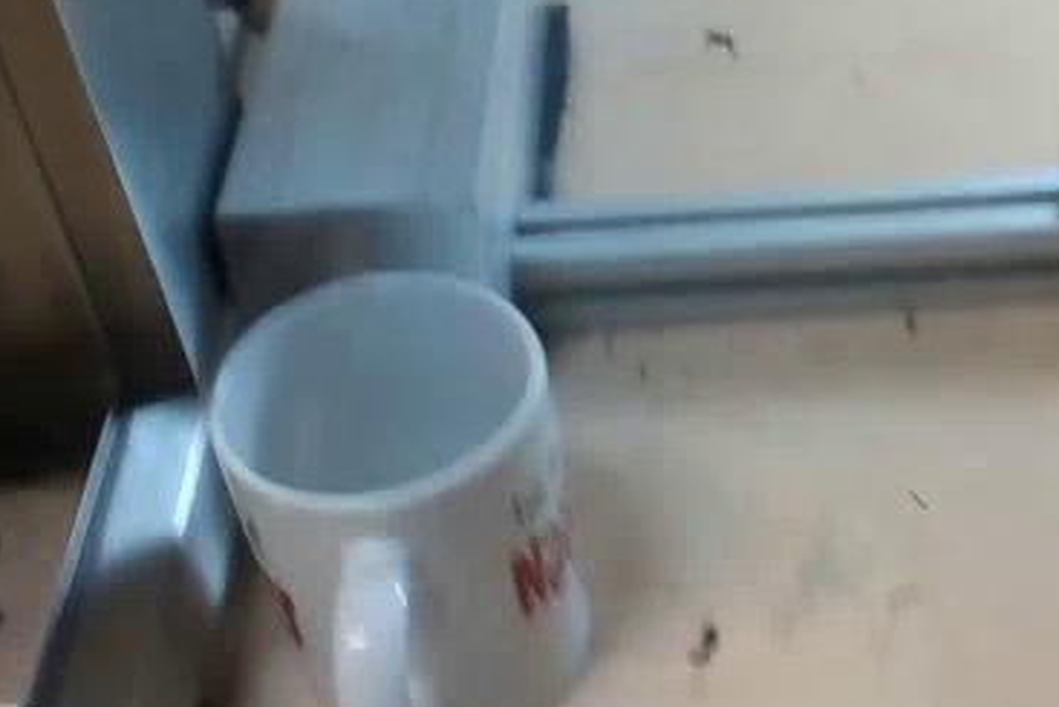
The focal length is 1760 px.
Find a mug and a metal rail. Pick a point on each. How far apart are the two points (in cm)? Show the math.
Mug: at (399, 503), depth ~ 39.3 cm
Metal rail: at (890, 229), depth ~ 54.1 cm
Difference across the image ~ 15.7 cm
Depth difference = 54.1 - 39.3 = 14.8 cm
Total distance = sqrt(difference across the image**2 + depth difference**2) = sqrt(15.7**2 + 14.8**2) = 21.6 cm
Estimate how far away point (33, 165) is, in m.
0.441
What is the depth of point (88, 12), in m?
0.436
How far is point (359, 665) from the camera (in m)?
0.384
